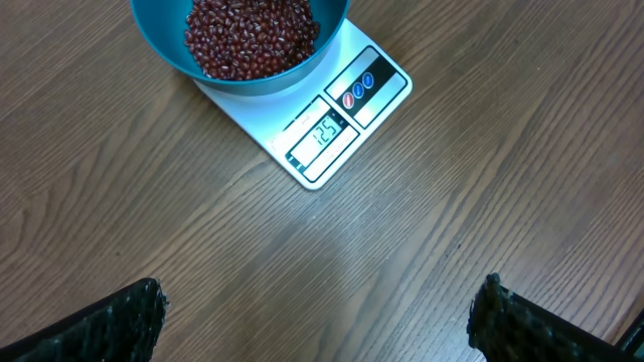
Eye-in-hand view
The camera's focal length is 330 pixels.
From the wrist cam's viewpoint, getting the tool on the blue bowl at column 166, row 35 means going up.
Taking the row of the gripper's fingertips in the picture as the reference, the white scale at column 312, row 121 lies above it.
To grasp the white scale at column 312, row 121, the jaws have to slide left.
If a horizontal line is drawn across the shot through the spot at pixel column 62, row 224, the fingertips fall below it.
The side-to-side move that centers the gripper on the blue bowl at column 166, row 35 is 130 mm to the left.
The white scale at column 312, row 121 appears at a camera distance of 313 mm.
